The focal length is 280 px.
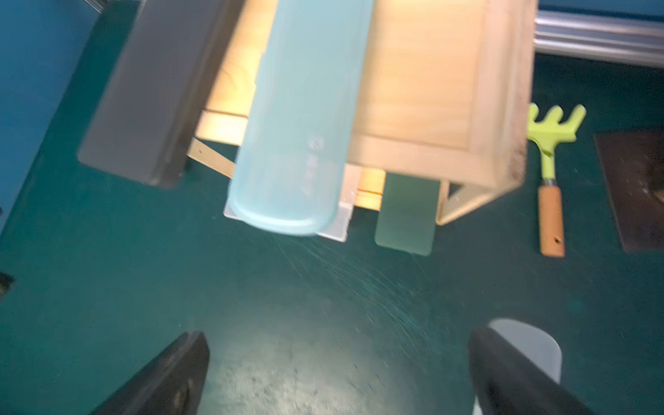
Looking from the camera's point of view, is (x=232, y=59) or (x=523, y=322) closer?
(x=232, y=59)

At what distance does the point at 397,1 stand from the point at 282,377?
415 mm

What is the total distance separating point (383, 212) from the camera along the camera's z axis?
0.356m

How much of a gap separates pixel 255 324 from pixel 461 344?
10.74 inches

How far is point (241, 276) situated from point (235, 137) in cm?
25.6

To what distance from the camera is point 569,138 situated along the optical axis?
1.216 feet

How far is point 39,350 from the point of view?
0.449 metres

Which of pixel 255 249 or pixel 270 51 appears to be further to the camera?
pixel 255 249

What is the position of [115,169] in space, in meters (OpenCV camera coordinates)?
(-0.154, -0.026, 0.198)

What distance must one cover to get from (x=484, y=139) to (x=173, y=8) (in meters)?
0.254

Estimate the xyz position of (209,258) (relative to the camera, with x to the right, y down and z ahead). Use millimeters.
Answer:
(-187, 71, 431)

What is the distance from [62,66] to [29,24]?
7.0 cm

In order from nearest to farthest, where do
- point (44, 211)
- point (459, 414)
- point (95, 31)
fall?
point (459, 414) → point (44, 211) → point (95, 31)

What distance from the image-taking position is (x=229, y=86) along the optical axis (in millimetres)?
223

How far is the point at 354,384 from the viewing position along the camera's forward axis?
0.368 meters

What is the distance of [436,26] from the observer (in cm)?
20.0

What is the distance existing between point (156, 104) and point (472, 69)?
0.229m

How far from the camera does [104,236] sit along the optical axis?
1.531 feet

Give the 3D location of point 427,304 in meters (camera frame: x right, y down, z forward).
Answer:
(0.124, 0.117, 0.372)

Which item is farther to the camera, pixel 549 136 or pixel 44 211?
pixel 44 211

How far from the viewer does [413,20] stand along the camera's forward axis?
20.4cm

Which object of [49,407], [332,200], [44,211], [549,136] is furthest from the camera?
[44,211]

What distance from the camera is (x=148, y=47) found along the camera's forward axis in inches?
8.44
